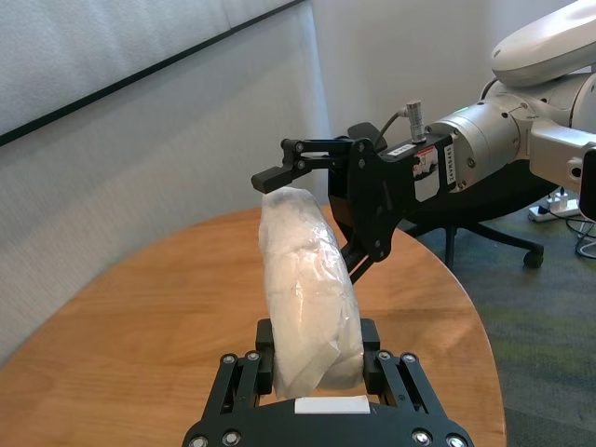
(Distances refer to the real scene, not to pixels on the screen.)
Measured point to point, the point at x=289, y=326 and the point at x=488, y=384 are 236 mm apart.
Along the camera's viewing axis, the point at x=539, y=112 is 272 mm out.
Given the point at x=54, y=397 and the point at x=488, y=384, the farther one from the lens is the point at x=54, y=397.
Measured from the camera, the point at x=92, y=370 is 438 mm away.
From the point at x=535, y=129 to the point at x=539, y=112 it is 37 mm.
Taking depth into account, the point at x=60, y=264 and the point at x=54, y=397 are 212 mm apart.
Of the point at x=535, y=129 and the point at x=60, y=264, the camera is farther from the point at x=60, y=264.
